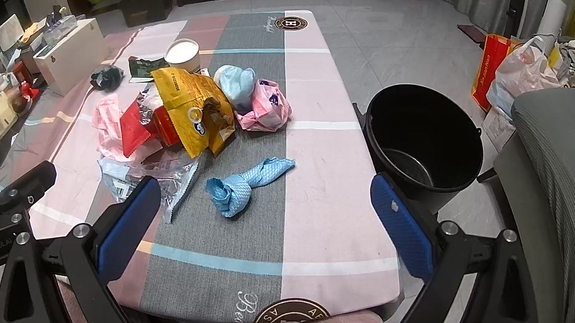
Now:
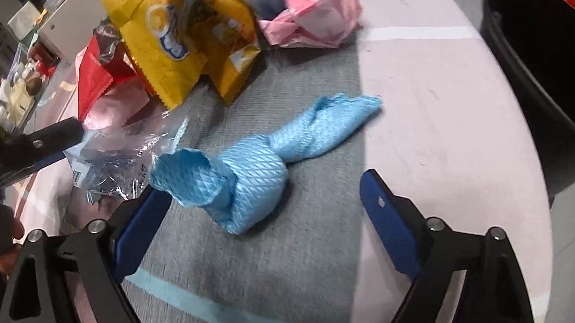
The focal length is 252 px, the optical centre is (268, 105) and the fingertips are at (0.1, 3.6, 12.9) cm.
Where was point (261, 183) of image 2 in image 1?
[242, 194]
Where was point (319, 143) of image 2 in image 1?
[264, 179]
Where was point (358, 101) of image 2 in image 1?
[283, 161]
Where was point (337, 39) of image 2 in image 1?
[276, 127]
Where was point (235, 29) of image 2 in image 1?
[225, 119]
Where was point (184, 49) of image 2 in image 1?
[204, 130]
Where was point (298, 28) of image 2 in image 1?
[256, 122]
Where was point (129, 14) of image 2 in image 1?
[175, 105]
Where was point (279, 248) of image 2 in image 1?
[247, 226]
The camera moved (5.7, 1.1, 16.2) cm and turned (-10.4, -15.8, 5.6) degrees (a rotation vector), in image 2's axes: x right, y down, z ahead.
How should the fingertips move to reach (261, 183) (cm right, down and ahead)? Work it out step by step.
Match in image 1: (242, 194)
Lens distortion: small
With the camera's turn undone = (242, 194) rotated by (10.4, 15.8, -5.6) degrees = (318, 144)
Parallax in x = 318 - 261 = 57 px
Pixels from centre = 318 - 268 = 50 px
Depth = (focal length * move right - pixels from centre * move ahead) / parallax = (252 * 5.7 - 50 * 16.2) / 57 = (1436.4 - 810) / 57 = 626.4 / 57 = 11.0 cm
Right of the camera ≈ -0.3 cm
Down from the camera ≈ 3.6 cm
From the fingertips = (right, down, depth) - fingertips = (-0.3, 3.6, 11.0) - (0.1, 3.6, 12.9) = (-0.4, 0.0, -1.9) cm
Would closing now pinch that exact spot? yes
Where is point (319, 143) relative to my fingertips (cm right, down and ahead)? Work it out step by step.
Match in image 1: (264, 179)
Lens distortion: small
With the camera's turn undone = (264, 179) rotated by (10.4, 15.8, -5.6) degrees = (339, 130)
Parallax in x = 339 - 319 = 20 px
Pixels from centre = 339 - 268 = 71 px
Depth = (focal length * move right - pixels from centre * move ahead) / parallax = (252 * 5.7 - 71 * 16.2) / 20 = (1436.4 - 1150.2) / 20 = 286.2 / 20 = 14.3 cm
Right of the camera = (x - centre x) * depth / focal length = (319 - 268) * 14.3 / 252 = 2.9 cm
Down from the camera = (y - centre y) * depth / focal length = (143 - 105) * 14.3 / 252 = 2.2 cm
From the fingertips = (right, down, depth) - fingertips = (2.9, 2.2, 14.3) - (0.1, 3.6, 12.9) = (2.8, -1.4, 1.4) cm
Would closing now pinch that exact spot? no
